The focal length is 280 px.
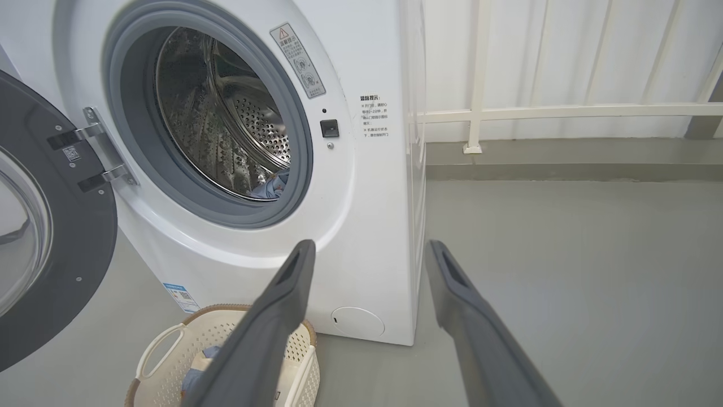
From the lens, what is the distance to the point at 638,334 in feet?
1.614

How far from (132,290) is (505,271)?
1016 mm

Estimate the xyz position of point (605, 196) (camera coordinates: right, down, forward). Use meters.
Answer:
(0.754, -0.019, 0.838)

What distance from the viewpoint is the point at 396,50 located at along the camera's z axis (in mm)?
260

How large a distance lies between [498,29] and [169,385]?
1.235 m

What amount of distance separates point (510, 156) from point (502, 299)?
0.610 metres

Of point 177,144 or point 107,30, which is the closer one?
point 107,30

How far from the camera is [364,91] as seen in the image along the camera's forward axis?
0.286 m

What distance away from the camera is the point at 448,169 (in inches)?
40.48

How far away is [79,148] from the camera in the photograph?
0.394 m

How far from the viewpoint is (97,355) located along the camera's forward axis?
2.015 ft

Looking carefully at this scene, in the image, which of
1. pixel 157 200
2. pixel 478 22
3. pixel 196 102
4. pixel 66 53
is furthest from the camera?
pixel 478 22

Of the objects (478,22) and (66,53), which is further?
(478,22)

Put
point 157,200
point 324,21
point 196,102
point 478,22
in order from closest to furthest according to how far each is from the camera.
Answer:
point 324,21 < point 157,200 < point 196,102 < point 478,22

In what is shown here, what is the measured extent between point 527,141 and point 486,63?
0.370 meters

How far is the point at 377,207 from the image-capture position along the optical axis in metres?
0.361

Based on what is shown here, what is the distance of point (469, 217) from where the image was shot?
0.852m

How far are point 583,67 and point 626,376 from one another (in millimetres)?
900

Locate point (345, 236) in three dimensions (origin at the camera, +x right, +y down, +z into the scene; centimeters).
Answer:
(-2.4, 4.9, 40.0)

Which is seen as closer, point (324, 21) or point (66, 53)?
point (324, 21)

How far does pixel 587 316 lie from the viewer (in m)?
0.539

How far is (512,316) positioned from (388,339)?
0.262 m

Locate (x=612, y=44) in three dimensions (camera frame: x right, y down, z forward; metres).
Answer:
(0.781, -0.495, 0.826)
